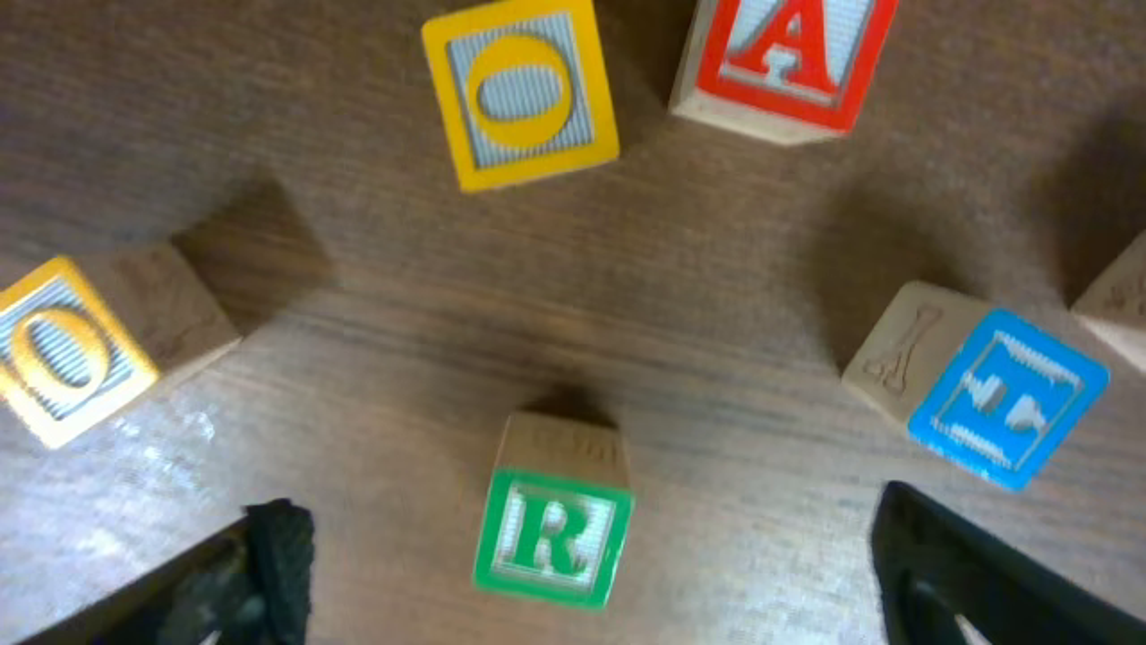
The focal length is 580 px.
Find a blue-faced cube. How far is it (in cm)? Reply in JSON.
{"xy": [994, 395], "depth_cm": 11.5}
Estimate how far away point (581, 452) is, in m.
0.14
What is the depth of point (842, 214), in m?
0.14
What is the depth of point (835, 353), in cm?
14.5
